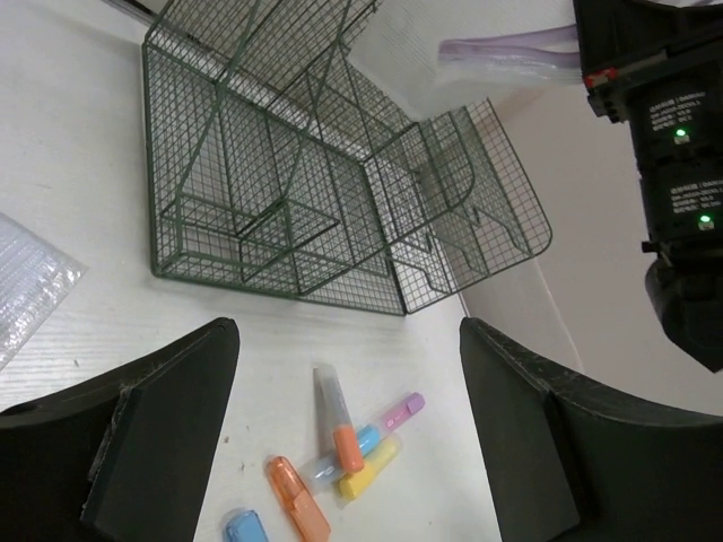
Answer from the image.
Relative to my gripper, is the basket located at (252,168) on the left or the right? Answer: Left.
For this image, determine the depth of the yellow highlighter. Use inches. No need to be exact. Answer: 17 inches.
Is the basket still farther away than 20 inches along the line the tool tip is pointing? Write 1 for yes and 0 for no. Answer: 0
